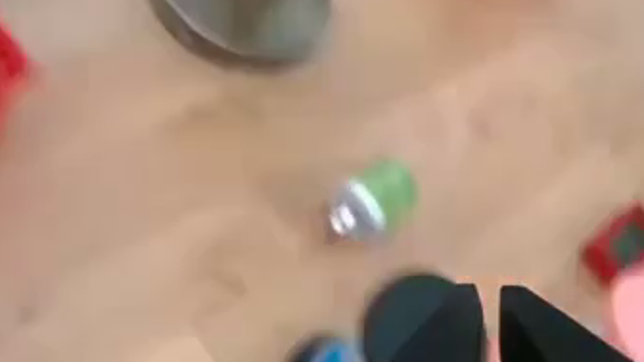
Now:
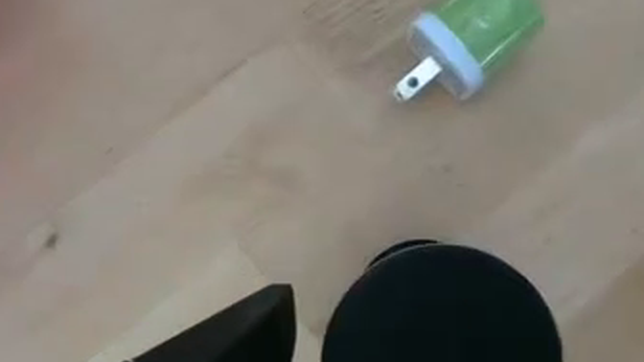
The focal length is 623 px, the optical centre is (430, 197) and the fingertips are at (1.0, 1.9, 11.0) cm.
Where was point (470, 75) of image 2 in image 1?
[379, 220]
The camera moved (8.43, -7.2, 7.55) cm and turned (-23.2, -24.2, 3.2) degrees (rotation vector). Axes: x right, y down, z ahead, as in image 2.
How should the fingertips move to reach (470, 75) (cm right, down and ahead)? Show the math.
Match in image 1: (379, 220)
Lens distortion: small
Corrected for the turn = (379, 220) rotated by (23.2, 24.2, -3.2) degrees = (655, -59)
Shift in x = 655 − 470 = 185 px
Pixels from centre = 655 − 430 = 225 px
Depth = (focal length × move right − pixels from centre × move ahead) / shift = (623 × 8.43 − 225 × 7.55) / 185 = (5251.89 − 1698.75) / 185 = 3553.14 / 185 = 19.2 cm
Right of the camera = (x − centre x) × depth / focal length = (470 − 430) × 19.2 / 623 = 1.2 cm
Down from the camera = (y − centre y) × depth / focal length = (75 − 197) × 19.2 / 623 = -3.8 cm
Offset = (right, down, depth) − fingertips = (1.2, -3.8, 19.2) − (1.0, 1.9, 11.0) = (0.2, -5.7, 8.2) cm
Between the fingers? no
